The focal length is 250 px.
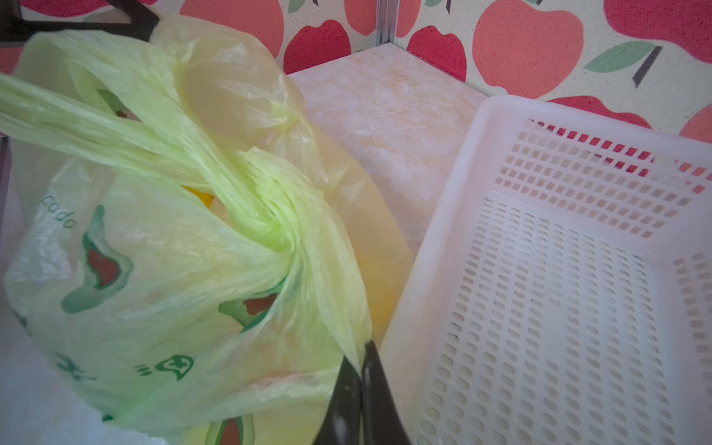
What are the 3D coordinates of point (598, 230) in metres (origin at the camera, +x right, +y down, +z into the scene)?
(0.279, 0.020, 0.290)

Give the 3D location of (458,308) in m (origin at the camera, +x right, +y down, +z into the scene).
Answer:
(0.096, 0.088, 0.241)

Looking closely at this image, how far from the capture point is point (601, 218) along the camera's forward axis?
28.6 centimetres

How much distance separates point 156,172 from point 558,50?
0.545 m

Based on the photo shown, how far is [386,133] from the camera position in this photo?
0.405 metres

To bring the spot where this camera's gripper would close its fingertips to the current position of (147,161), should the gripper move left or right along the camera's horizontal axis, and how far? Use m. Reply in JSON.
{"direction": "left", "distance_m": 0.101}

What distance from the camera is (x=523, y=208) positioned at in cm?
30.9

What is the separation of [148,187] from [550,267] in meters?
0.343

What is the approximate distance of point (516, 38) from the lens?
0.435m

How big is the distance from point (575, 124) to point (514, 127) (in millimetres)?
53

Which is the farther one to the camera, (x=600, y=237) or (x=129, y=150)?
(x=600, y=237)

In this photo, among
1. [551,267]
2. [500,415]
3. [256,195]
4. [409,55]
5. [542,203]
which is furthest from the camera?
[409,55]

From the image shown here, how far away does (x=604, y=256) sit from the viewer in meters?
0.270

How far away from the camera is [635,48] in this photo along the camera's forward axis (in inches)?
13.04

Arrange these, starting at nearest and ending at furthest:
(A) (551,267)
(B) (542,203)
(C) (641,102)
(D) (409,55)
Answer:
(A) (551,267) → (B) (542,203) → (C) (641,102) → (D) (409,55)

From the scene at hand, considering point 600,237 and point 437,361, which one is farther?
point 600,237

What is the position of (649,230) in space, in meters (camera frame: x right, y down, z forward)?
(0.309, 0.019, 0.265)

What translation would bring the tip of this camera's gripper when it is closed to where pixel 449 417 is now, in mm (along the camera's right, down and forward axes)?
(70, 99, 98)

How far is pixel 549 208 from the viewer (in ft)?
0.999

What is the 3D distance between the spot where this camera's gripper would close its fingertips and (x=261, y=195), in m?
0.072

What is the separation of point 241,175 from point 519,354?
0.841ft

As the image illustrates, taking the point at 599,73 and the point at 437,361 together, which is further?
the point at 599,73

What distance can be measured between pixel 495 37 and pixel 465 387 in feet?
1.745

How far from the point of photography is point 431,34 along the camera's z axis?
562 mm

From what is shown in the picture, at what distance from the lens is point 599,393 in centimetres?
20.1

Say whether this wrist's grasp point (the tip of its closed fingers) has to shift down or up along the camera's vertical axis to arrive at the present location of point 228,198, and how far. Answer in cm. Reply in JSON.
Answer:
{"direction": "up", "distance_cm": 5.6}

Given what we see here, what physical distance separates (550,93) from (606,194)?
23.9 centimetres
